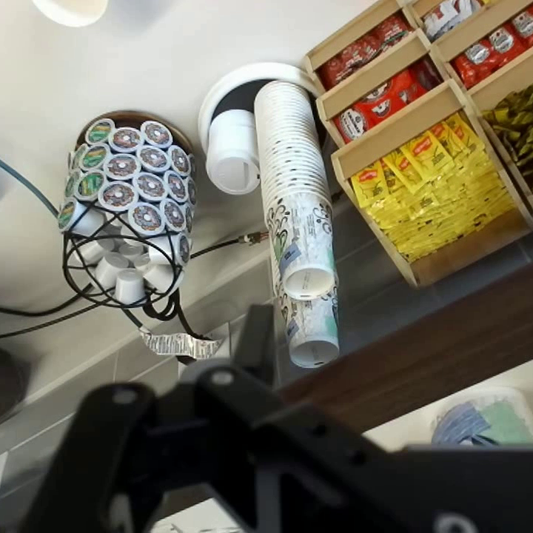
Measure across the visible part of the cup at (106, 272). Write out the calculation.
Physical size ≈ 5.7 cm
Edges: (98, 284), (120, 255)
Size in the image = √((120 − 98)² + (284 − 255)²) = 36 px
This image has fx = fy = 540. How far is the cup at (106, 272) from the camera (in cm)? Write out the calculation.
Depth = focal length × physical size / size in the image = 540 × 5.7 / 36 = 85.5 cm
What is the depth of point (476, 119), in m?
0.587
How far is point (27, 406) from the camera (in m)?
1.207
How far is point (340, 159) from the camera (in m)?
0.652
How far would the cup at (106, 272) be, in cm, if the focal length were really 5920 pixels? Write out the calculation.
Depth = focal length × physical size / size in the image = 5920 × 5.7 / 36 = 937.3 cm
